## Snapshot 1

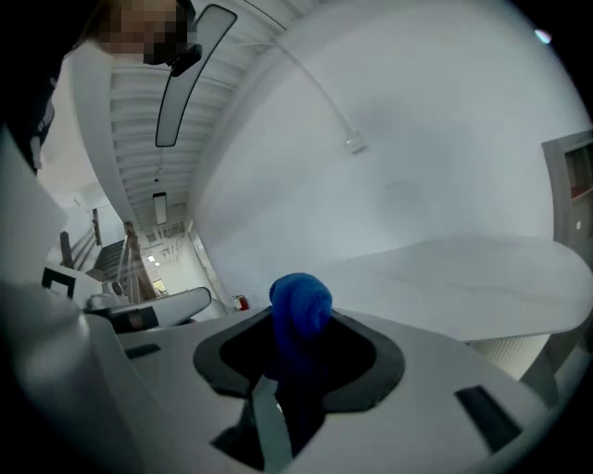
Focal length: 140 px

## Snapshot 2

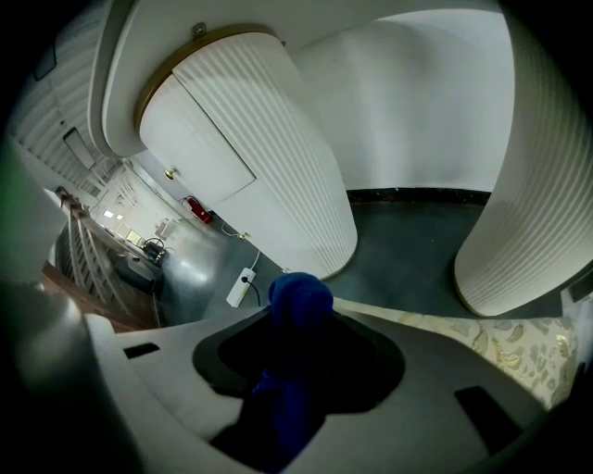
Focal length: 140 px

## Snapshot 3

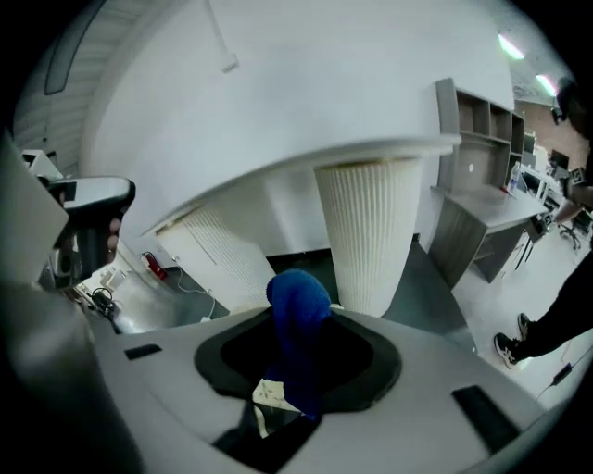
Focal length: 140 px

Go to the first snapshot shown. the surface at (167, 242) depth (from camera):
327 cm
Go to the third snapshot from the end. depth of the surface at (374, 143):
54 cm
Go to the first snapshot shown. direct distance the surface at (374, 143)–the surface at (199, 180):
224 cm
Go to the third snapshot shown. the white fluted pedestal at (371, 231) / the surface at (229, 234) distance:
52 cm
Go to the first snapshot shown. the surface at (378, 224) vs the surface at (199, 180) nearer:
The surface at (378, 224)
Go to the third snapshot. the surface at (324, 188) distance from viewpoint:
36 cm
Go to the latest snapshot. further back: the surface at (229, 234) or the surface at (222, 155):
The surface at (222, 155)
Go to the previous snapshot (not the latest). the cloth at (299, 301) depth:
9 cm
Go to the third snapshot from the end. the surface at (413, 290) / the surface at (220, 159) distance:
199 cm
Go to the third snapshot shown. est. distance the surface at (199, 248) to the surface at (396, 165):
65 cm
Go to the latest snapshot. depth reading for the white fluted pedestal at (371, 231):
34 cm
